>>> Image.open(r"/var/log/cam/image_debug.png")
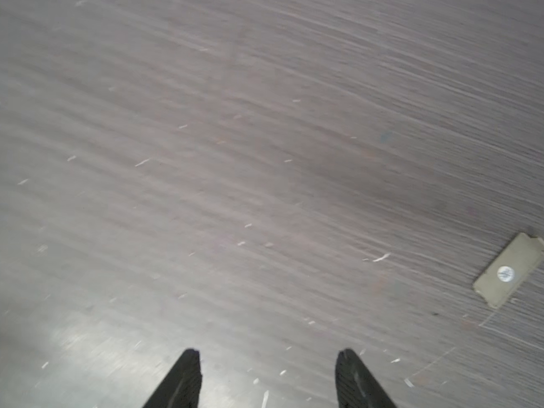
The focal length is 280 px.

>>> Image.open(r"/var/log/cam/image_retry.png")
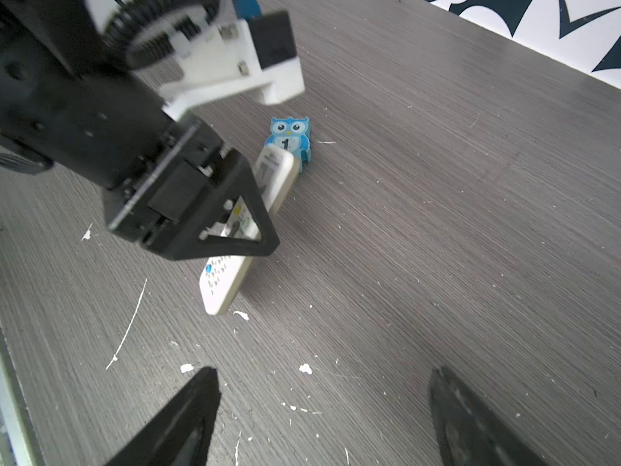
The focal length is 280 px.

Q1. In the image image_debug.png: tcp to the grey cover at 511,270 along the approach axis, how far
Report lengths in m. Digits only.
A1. 0.106

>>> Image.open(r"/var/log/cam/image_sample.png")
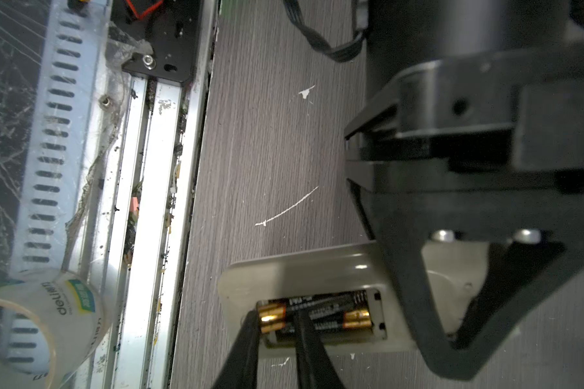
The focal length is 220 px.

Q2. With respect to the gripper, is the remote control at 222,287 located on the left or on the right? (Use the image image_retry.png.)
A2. left

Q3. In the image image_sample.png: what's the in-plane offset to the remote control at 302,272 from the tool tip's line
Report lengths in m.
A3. right 0.012, up 0.014

